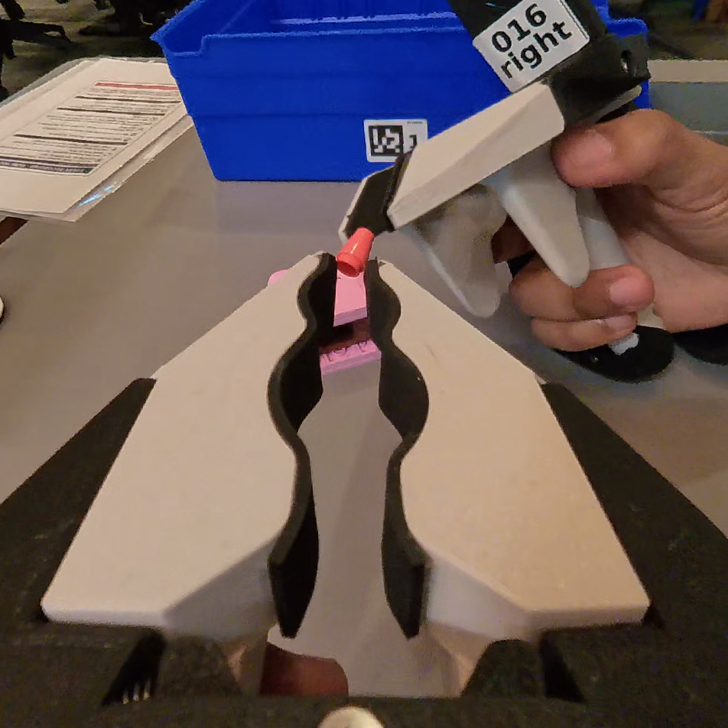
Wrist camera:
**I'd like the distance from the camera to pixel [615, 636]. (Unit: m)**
0.065 m.

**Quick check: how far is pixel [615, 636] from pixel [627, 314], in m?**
0.191 m.

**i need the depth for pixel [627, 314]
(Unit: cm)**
23.4 cm.

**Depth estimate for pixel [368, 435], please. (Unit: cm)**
26.8 cm.

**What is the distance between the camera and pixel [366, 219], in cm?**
15.5 cm.

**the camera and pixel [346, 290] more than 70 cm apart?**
Nope.

